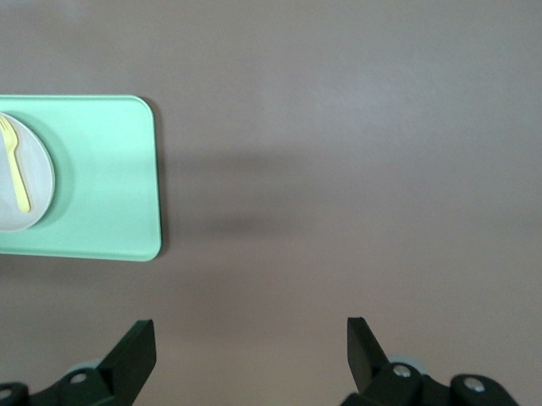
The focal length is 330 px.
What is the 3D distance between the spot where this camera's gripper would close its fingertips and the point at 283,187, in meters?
0.35

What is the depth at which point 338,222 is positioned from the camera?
50.8 cm

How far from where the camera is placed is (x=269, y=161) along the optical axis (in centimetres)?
49.8

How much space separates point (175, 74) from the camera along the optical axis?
48.3cm

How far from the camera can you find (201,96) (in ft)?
1.60

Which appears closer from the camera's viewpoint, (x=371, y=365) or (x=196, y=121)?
(x=371, y=365)

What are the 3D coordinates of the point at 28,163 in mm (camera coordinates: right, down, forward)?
(-403, -67, 535)

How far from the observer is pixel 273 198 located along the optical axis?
51.0 cm

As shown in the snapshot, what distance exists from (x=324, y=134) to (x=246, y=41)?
17.4 centimetres

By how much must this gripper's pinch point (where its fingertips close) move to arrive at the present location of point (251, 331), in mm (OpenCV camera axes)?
(-26, 160, 403)

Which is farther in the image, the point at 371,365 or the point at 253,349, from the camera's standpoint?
the point at 253,349

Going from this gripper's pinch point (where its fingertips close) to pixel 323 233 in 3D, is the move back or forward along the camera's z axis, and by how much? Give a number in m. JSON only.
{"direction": "forward", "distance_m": 0.351}

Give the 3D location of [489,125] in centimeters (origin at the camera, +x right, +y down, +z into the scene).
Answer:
(30.2, -11.0, 45.4)

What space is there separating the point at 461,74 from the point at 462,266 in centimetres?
28.1

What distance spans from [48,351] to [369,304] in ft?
1.99

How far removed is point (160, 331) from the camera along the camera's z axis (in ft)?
1.92

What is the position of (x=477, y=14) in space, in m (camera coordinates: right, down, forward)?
(0.268, -0.249, 0.426)

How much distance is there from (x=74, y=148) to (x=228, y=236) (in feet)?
0.93

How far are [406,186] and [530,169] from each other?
172mm

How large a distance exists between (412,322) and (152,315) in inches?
17.58

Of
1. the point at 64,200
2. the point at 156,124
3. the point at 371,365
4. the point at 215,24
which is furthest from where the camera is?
the point at 64,200

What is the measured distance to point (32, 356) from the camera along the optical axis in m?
0.63

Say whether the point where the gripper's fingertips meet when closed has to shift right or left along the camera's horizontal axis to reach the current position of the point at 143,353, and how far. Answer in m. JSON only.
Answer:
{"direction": "left", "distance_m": 0.043}

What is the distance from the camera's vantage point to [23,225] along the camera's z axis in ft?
1.83

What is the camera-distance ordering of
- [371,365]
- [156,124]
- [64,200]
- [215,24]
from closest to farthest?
1. [371,365]
2. [215,24]
3. [156,124]
4. [64,200]

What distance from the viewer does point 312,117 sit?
18.80 inches
